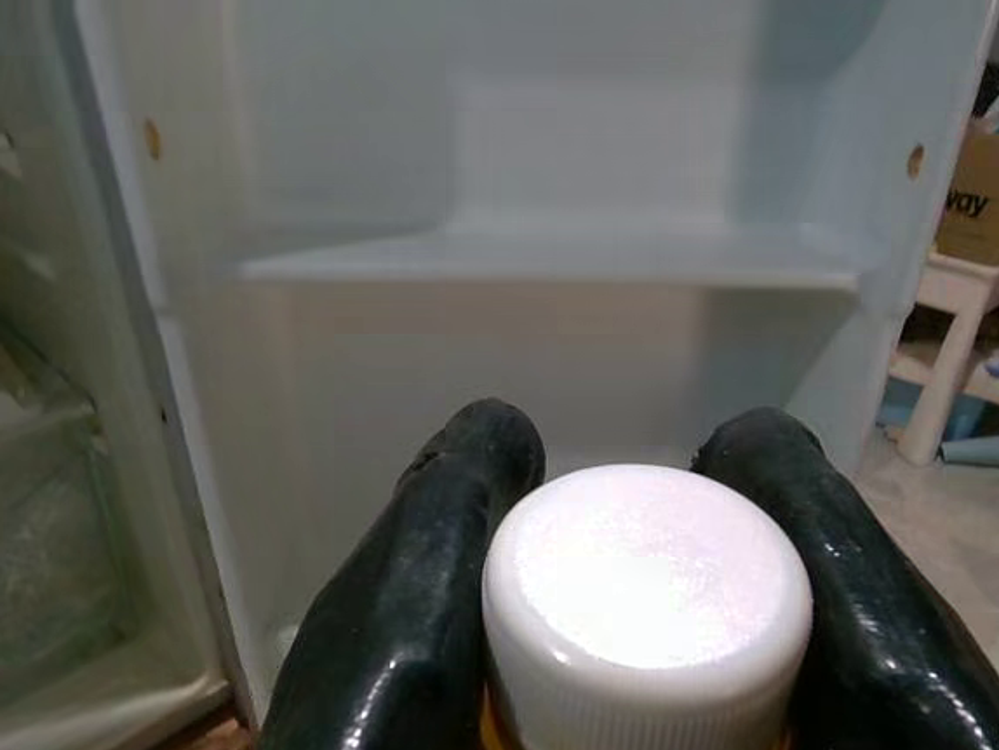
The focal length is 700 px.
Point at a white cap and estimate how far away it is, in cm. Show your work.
Pixel: (648, 599)
Endpoints: (489, 645), (804, 645)
Size in the image = 804 − 489 = 315 px
Physical size ≈ 2.6 cm
Depth = focal length × physical size / size in the image = 700 × 2.6 / 315 = 5.8 cm
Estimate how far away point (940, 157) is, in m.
0.319
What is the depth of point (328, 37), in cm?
32.9
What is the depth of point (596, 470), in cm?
7.1
